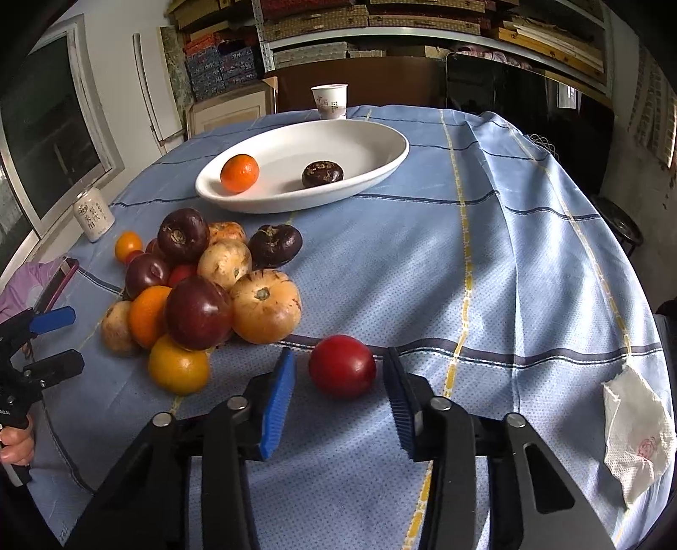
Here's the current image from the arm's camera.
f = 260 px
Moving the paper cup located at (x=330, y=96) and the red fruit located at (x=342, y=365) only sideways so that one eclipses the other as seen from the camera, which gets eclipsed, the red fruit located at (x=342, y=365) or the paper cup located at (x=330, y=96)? the paper cup
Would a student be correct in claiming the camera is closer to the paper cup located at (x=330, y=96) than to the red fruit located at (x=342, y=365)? no
